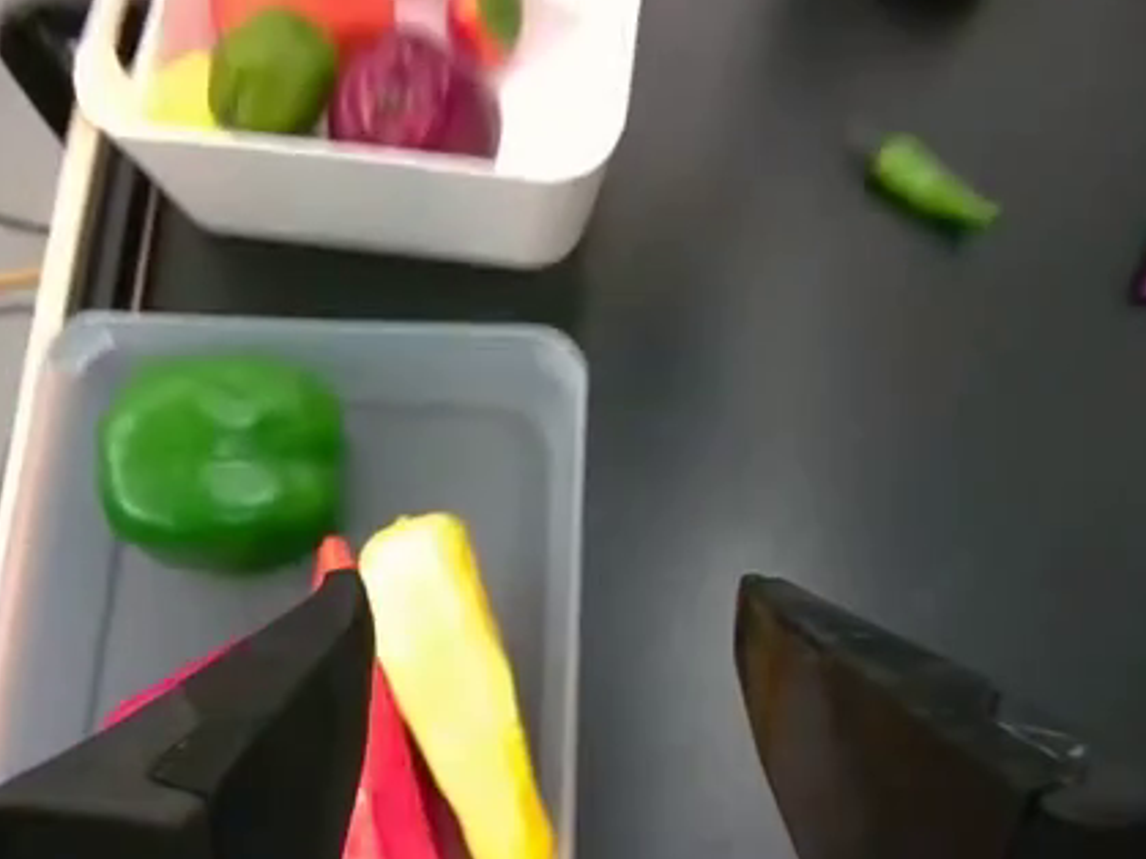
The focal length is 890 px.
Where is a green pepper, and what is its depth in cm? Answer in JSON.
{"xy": [222, 460], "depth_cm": 28.4}
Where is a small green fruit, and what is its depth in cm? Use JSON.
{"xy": [269, 67], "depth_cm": 30.5}
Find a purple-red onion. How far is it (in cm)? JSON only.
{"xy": [425, 91], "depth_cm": 30.4}
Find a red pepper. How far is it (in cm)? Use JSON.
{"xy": [384, 830], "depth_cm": 26.3}
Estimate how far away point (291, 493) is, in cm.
29.1
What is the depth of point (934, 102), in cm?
38.8
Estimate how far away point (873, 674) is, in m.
0.077
